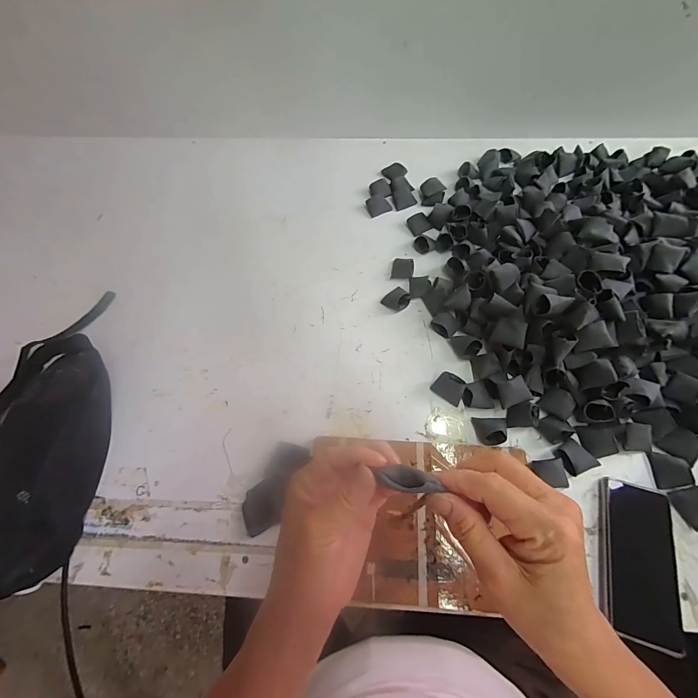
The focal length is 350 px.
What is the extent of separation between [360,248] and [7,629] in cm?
152.3

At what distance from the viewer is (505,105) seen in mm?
918

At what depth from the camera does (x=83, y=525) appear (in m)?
0.444

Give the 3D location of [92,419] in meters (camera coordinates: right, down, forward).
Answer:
(-0.342, 0.094, 0.470)

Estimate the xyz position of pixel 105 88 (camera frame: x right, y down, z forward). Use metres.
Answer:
(-0.717, -0.765, 1.034)

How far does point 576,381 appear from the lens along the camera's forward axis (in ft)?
1.555

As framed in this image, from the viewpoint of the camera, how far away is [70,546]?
0.424m

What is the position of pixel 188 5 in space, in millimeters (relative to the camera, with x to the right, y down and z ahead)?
(-389, -832, 852)

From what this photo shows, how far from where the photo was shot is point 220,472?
472mm

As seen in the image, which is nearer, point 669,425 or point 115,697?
point 669,425

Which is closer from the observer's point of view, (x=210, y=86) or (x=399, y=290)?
(x=399, y=290)

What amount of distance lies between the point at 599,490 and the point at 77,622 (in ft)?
4.609

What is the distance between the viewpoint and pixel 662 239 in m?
0.506

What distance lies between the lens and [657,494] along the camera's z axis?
17.02 inches

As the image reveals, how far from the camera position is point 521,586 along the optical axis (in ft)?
0.608

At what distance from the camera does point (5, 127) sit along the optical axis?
40.12 inches

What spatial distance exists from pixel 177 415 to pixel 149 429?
0.134 feet

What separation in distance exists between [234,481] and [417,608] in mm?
265

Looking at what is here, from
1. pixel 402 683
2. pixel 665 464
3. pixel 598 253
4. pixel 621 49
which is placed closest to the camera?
pixel 402 683

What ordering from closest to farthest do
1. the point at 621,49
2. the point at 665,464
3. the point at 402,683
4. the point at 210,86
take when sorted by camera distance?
the point at 402,683 → the point at 665,464 → the point at 621,49 → the point at 210,86

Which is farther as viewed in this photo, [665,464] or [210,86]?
[210,86]

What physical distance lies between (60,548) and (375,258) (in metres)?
0.599

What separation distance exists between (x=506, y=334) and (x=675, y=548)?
0.311 metres
